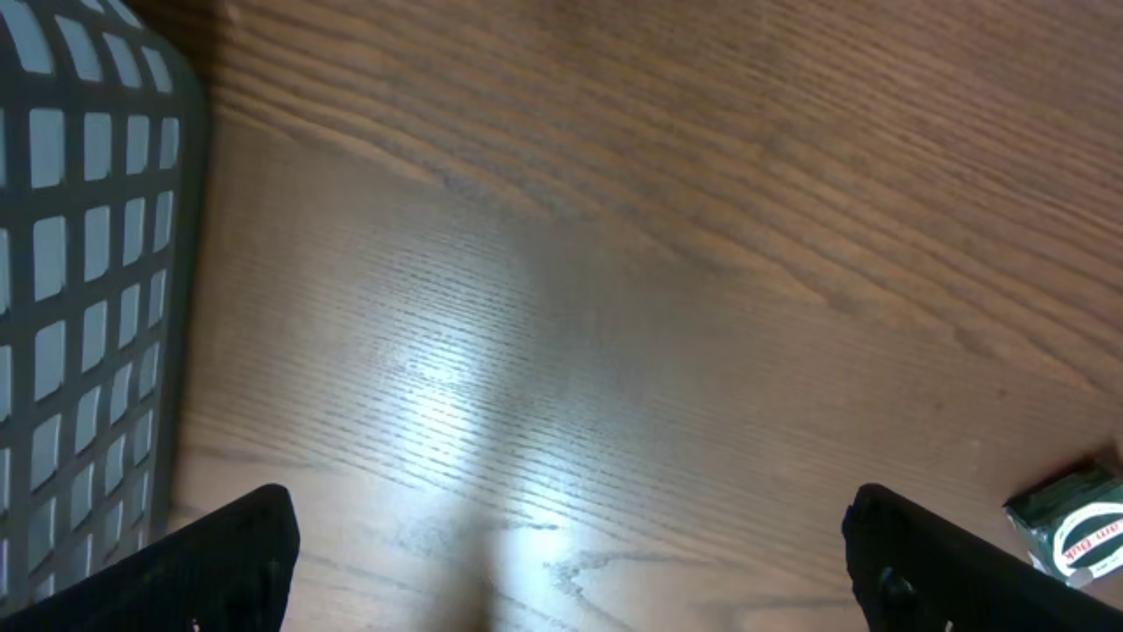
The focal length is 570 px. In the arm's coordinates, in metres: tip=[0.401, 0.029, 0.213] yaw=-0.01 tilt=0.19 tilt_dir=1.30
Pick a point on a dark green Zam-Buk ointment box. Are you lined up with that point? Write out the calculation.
Dark green Zam-Buk ointment box: at (1065, 515)
Where the gripper would land: (542, 271)
Gap right in the picture ≈ 0.316 m
Gap up in the picture ≈ -0.147 m
Picture right, in the arm's axes = (cos(yaw), sin(yaw)) = (cos(-0.01), sin(-0.01)) = (1.000, -0.010)
Picture up, in the arm's axes = (-sin(yaw), cos(yaw)) = (0.010, 1.000)
Move = gap right × picture right + gap up × picture up = 0.316 × (1.000, -0.010) + (-0.147) × (0.010, 1.000) = (0.315, -0.150) m
New position = tip + move = (0.401, 0.029) + (0.315, -0.150) = (0.716, -0.121) m
Distance to move = √(0.315² + (-0.150)²) = 0.349 m
Lined up (within 0.02 m)? 0.349 ≥ 0.02, so no
